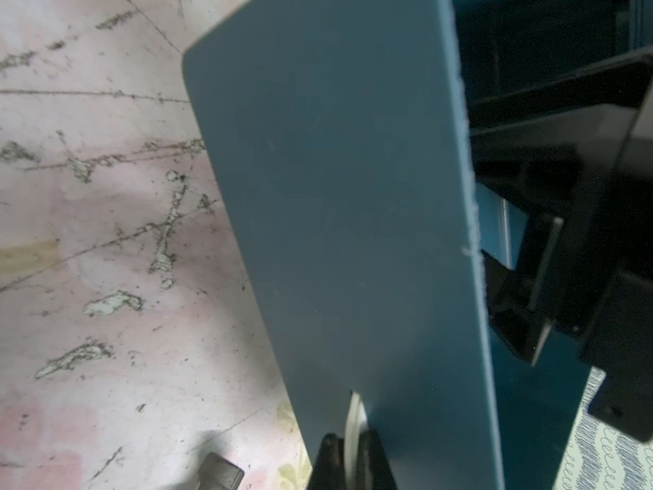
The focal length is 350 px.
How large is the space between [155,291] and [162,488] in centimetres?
7.4

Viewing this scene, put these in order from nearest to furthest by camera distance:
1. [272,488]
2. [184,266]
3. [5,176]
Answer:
1. [5,176]
2. [184,266]
3. [272,488]

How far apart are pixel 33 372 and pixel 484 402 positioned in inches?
5.20

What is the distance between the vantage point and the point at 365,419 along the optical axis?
0.283 feet

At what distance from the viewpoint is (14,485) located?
0.112 m

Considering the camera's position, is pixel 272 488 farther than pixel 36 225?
Yes

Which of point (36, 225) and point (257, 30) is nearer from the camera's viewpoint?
point (257, 30)

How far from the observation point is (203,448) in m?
0.158

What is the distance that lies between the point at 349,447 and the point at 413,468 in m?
0.016

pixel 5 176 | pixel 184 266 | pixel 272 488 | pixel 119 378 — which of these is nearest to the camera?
pixel 5 176

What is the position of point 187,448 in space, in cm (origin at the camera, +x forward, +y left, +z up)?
(15.2, 5.8, -8.1)

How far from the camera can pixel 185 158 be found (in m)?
0.157

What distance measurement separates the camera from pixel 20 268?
11.5 centimetres

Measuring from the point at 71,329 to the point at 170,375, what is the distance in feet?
0.131

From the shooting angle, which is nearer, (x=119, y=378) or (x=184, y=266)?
(x=119, y=378)

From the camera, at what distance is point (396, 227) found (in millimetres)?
60

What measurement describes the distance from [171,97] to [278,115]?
0.105 m

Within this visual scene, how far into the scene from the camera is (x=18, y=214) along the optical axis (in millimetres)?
116

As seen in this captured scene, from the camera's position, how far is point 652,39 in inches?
5.72

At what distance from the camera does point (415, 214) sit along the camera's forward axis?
0.187ft

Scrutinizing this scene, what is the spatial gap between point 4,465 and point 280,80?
0.433 ft

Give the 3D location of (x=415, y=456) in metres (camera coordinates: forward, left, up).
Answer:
(0.079, -0.021, -0.046)

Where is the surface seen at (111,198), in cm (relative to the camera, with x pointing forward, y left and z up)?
(13.5, 7.7, 1.5)
